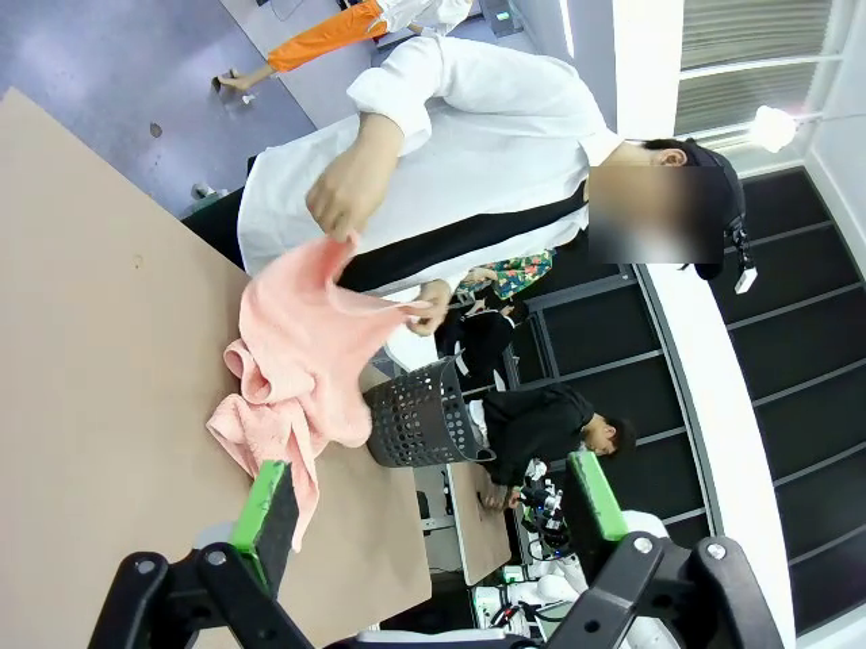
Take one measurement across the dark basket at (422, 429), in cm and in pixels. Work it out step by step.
Actual span ≈ 20.0 cm
Edge pixels: (401, 376), (435, 463)
Span in the image = √((435 − 401)² + (463 − 376)²) = 93 px
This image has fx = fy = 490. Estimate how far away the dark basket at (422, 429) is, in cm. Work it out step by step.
Distance = focal length × actual span / span in the image = 490 × 20.0 / 93 = 105.4 cm
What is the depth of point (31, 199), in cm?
36.6
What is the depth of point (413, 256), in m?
0.848
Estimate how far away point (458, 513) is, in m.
1.988
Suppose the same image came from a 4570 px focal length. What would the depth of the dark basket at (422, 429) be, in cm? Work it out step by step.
Distance = focal length × actual span / span in the image = 4570 × 20.0 / 93 = 982.8 cm
